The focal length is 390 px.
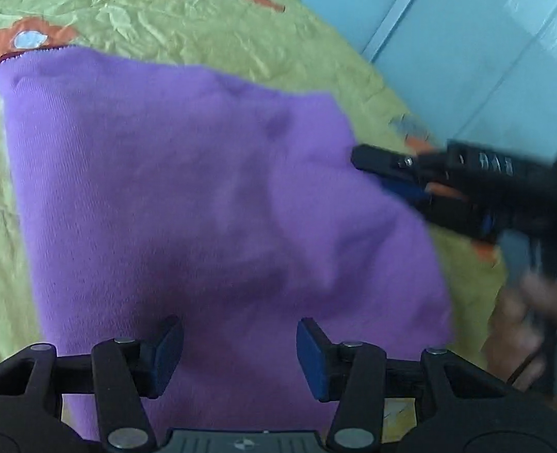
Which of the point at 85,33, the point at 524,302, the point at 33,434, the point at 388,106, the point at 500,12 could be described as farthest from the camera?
the point at 500,12

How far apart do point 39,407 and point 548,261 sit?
25.3cm

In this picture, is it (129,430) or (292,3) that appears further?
(292,3)

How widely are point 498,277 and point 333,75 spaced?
0.304 meters

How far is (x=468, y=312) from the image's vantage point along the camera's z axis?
0.932ft

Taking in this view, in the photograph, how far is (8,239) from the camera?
0.517ft

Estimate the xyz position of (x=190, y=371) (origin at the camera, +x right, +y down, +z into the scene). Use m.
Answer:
(-0.035, 0.060, 0.147)

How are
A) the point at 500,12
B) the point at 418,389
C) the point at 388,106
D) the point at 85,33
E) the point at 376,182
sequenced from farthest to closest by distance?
the point at 500,12 → the point at 388,106 → the point at 85,33 → the point at 376,182 → the point at 418,389

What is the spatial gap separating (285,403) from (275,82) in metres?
0.312

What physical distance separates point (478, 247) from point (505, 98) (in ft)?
1.432

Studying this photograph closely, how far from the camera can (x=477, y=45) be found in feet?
2.069

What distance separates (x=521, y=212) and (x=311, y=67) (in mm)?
322

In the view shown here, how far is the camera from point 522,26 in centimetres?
54.5

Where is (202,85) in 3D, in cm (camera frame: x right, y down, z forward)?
(-5.5, -10.6, 27.1)

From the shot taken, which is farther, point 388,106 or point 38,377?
point 388,106

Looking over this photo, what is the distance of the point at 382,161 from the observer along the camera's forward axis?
238 millimetres

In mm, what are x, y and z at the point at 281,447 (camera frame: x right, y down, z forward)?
(1, 37, 57)

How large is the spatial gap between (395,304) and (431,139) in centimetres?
33.8

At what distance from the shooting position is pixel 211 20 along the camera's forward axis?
417 mm

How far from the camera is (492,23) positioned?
1.936ft

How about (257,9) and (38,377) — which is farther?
(257,9)

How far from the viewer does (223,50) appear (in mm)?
375

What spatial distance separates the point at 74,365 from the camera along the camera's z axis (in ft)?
0.279
